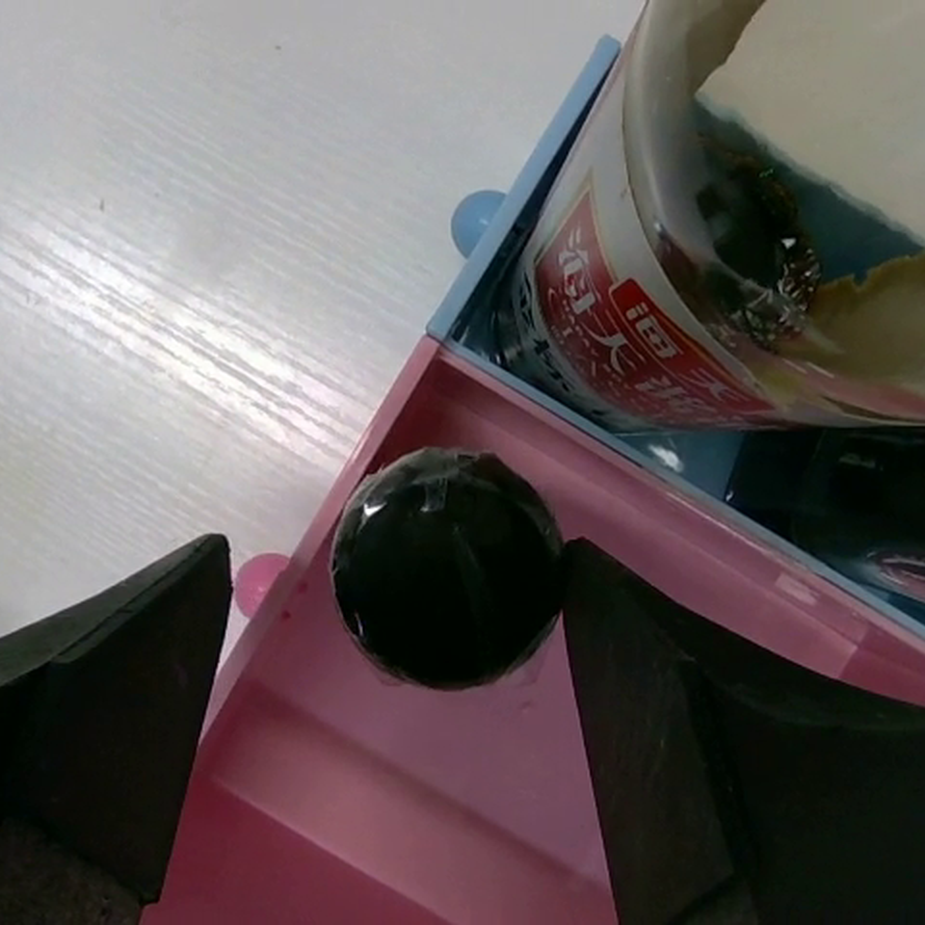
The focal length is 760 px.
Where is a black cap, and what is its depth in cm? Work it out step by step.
Location: (449, 567)
Edge pixels: (442, 689), (450, 450)
Span in the image = √((450 − 442)² + (689 − 450)²) = 239 px
Actual span ≈ 4.0 cm
Distance = focal length × actual span / span in the image = 760 × 4.0 / 239 = 12.7 cm
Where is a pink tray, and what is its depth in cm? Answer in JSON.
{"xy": [367, 810], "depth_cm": 23.6}
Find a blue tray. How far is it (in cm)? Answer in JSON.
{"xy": [467, 270], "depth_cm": 16.0}
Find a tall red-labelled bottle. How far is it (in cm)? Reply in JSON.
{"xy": [694, 330], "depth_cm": 8.5}
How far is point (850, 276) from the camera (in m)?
0.07
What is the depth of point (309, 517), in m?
0.23
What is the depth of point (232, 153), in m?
0.23
